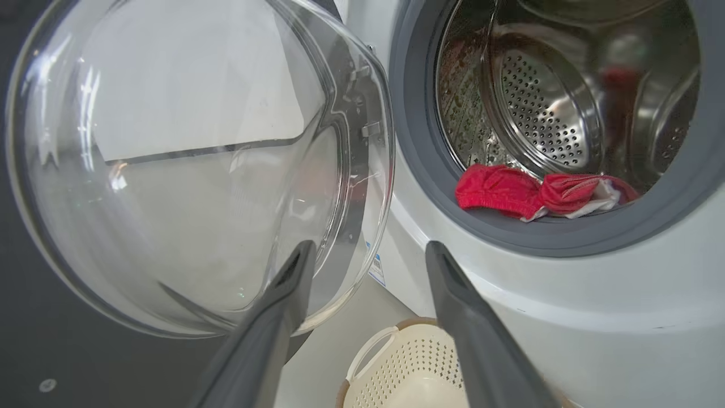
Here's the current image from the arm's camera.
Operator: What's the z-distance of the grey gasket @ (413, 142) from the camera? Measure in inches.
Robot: The grey gasket @ (413, 142) sits about 15.0 in away.
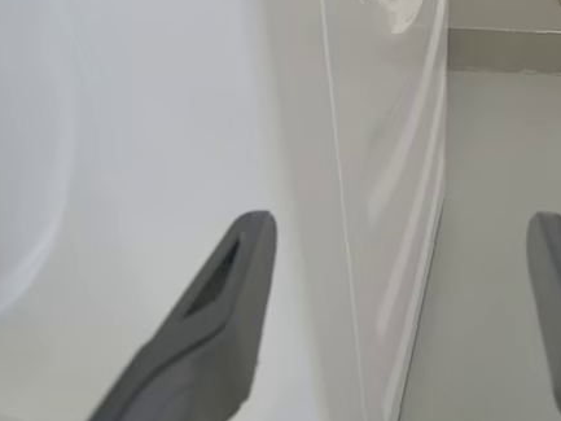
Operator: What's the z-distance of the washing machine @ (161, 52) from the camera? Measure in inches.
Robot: The washing machine @ (161, 52) sits about 7.1 in away.
